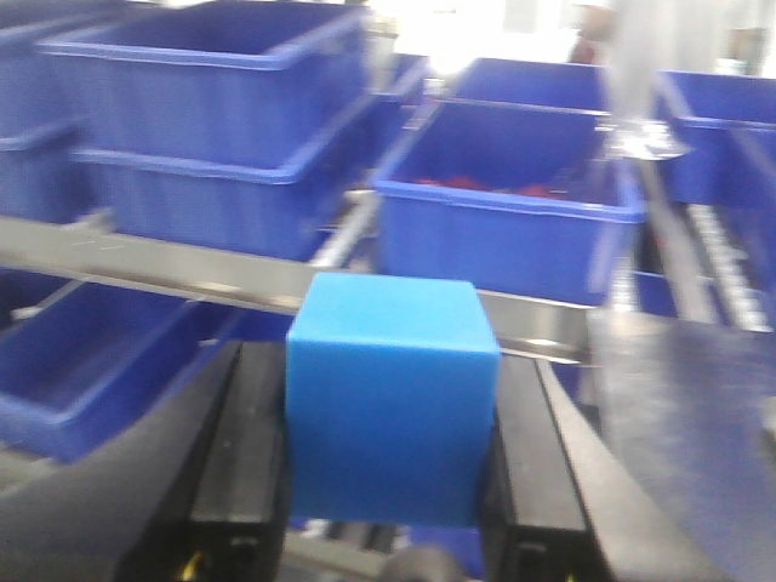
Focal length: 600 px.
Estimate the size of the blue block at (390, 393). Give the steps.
Actual size ≈ 4.7 cm
Endpoints: (382, 522), (398, 278)
Apparent size = √((398 - 382)² + (522 - 278)²) = 245 px
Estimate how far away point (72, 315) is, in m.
1.41
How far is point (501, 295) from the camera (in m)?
0.84
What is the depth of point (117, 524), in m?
0.06
